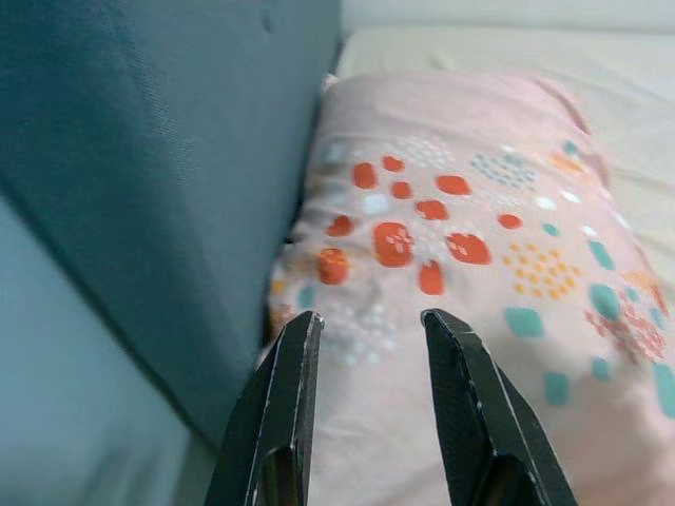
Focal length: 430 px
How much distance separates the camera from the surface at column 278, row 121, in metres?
Approx. 0.388 metres.
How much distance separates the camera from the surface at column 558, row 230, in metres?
Approx. 0.366 metres.
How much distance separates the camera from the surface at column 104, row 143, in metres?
Approx. 0.176 metres.
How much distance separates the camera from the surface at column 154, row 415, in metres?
Approx. 0.369 metres.
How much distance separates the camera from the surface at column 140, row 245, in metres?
Approx. 0.223 metres.
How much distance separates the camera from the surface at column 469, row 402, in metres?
Approx. 0.078 metres.
